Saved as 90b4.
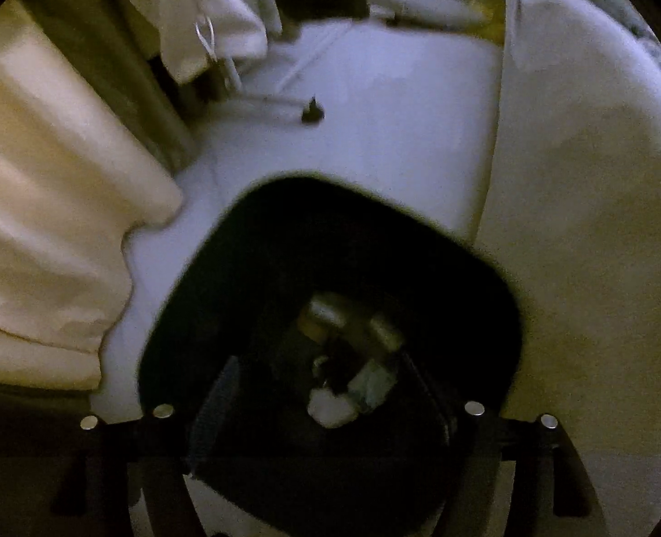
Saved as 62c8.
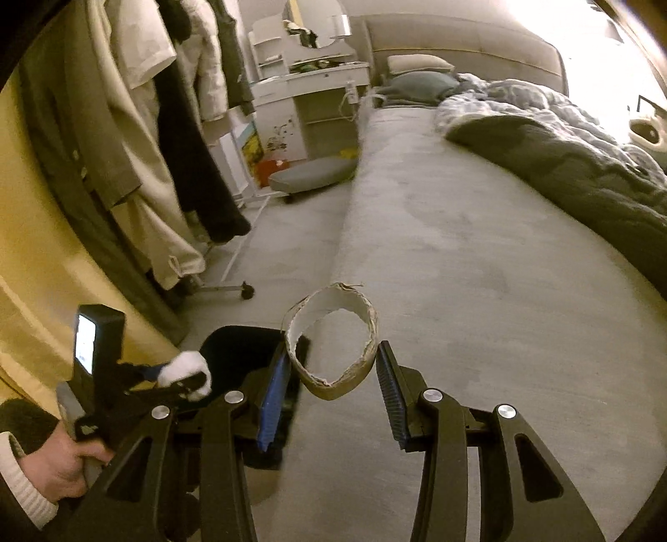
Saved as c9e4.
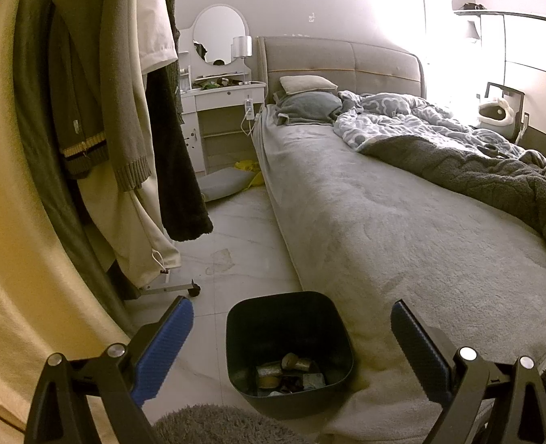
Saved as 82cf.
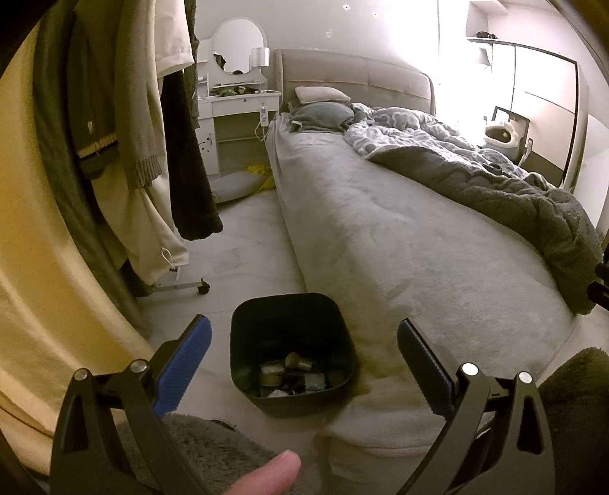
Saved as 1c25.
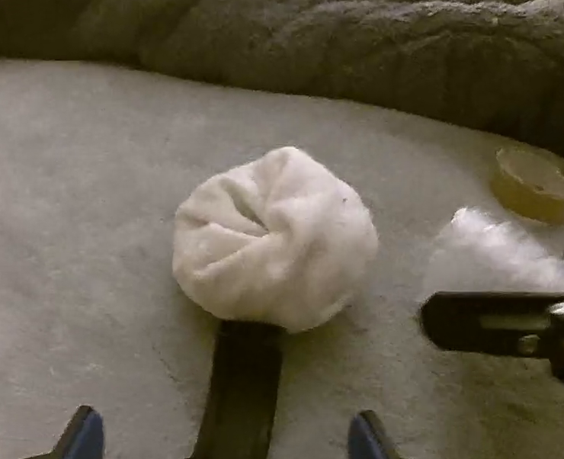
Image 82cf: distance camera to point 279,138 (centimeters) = 125.9
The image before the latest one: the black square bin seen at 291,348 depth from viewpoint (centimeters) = 61.1
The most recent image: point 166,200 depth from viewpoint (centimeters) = 20.2
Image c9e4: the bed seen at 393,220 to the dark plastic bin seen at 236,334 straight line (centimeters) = 38.9
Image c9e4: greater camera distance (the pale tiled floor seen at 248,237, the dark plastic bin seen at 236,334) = pale tiled floor
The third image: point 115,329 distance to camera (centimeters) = 50.4
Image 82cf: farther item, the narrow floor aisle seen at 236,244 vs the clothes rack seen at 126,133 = narrow floor aisle
